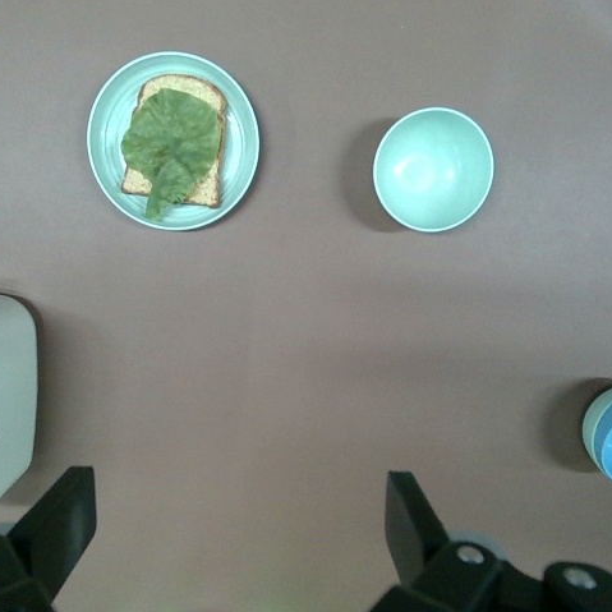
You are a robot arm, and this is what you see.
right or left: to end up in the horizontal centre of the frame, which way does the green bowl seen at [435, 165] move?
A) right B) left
B) left
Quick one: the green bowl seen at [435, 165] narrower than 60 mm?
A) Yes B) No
B) No
